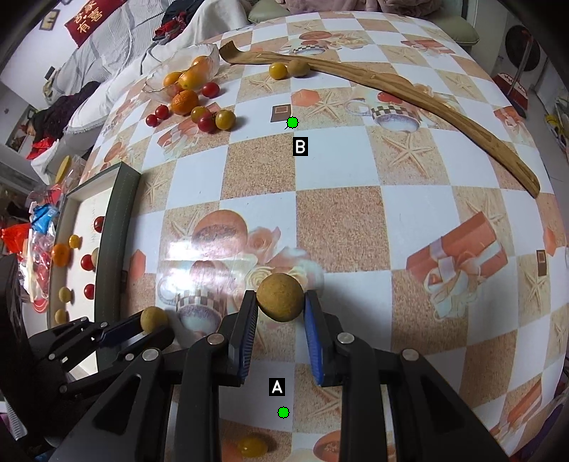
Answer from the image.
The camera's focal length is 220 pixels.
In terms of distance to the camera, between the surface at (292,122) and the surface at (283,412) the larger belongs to the surface at (292,122).
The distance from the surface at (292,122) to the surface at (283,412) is 25 cm.
